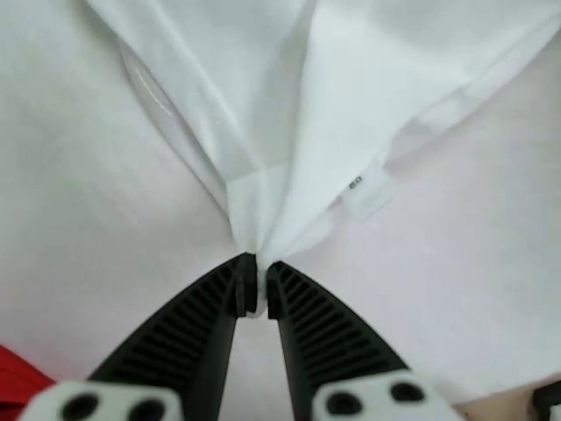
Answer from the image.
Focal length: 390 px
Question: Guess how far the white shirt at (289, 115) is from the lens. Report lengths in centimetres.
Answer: 15.8

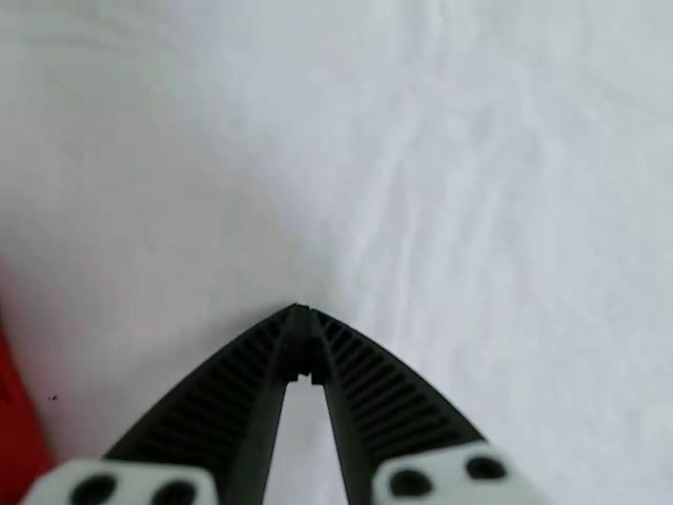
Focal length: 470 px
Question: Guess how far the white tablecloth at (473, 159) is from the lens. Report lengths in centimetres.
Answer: 15.6

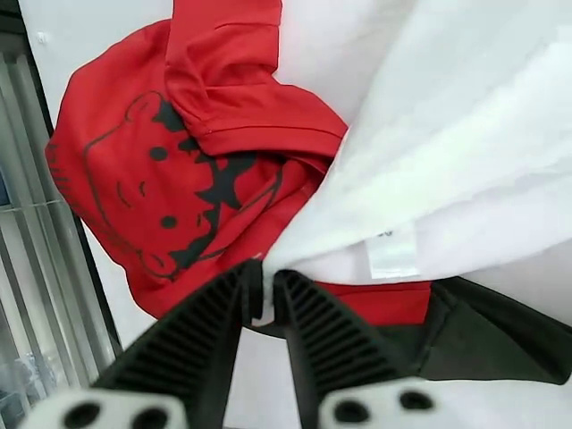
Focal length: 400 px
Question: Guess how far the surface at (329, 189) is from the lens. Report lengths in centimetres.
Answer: 15.6

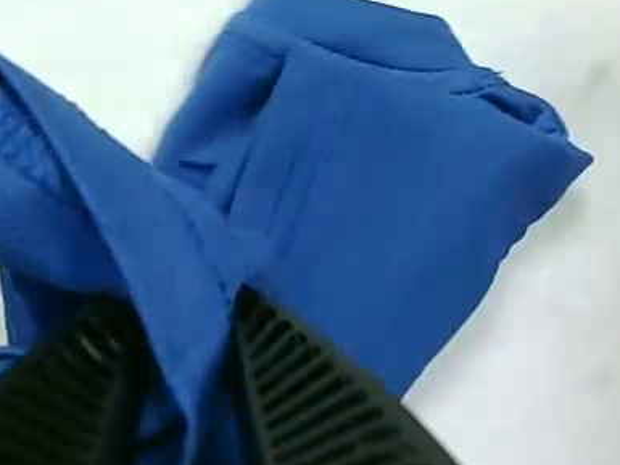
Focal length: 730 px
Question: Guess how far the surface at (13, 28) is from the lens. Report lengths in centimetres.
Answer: 24.1

